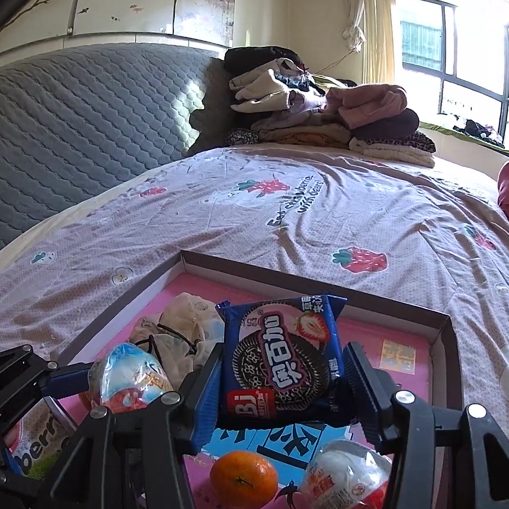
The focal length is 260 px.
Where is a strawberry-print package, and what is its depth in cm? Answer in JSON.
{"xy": [283, 371], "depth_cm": 9.9}
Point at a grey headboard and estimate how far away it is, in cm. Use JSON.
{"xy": [120, 104], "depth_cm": 56.6}
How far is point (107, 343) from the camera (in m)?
0.200
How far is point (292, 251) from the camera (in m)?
0.333
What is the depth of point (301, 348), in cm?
10.4
